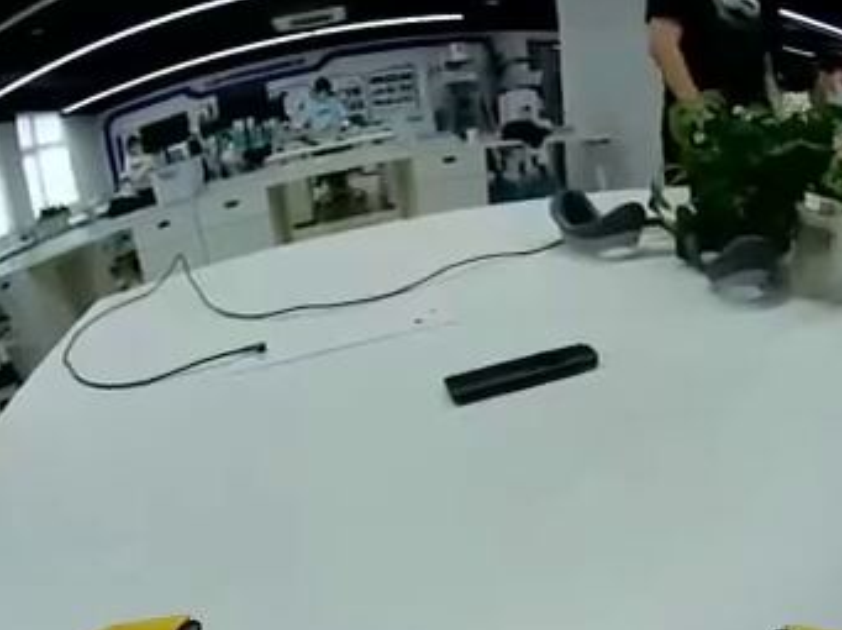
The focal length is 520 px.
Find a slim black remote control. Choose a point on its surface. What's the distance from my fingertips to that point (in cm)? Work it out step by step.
Where the fingertips would meet: pixel (482, 570), depth ~ 12.4 cm
Slim black remote control: pixel (522, 376), depth ~ 49.1 cm
Ahead = object depth - fingertip depth = 49.1 - 12.4 = 36.7 cm
Right of the fingertips ~ 3.1 cm
Down from the fingertips ~ -4.3 cm
Straight-line distance = sqrt(ahead**2 + right**2 + down**2) = sqrt(36.7**2 + 3.1**2 + (-4.3)**2) = 37.1 cm
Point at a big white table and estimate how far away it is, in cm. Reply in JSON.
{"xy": [418, 576], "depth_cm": 30.3}
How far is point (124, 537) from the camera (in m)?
0.329
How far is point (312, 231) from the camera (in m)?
2.849
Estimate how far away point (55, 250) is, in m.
2.070
